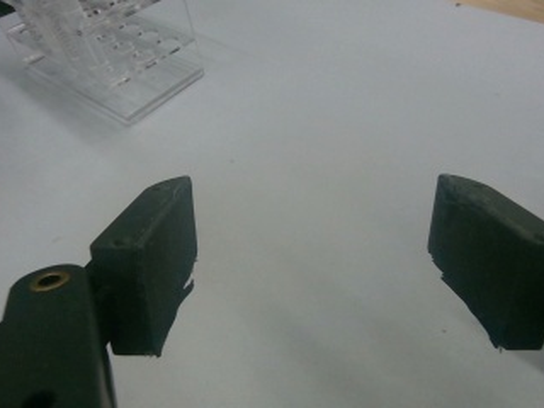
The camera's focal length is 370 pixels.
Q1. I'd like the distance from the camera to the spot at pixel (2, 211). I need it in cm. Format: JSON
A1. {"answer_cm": 23.5}

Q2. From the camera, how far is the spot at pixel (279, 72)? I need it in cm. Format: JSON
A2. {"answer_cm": 30.3}

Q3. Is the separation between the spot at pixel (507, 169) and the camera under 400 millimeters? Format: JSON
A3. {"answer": true}

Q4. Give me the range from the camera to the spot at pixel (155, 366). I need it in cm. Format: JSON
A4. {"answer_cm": 16.7}

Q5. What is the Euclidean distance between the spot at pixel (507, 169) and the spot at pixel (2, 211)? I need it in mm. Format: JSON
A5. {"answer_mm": 312}

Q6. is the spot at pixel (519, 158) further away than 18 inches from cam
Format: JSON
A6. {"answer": false}

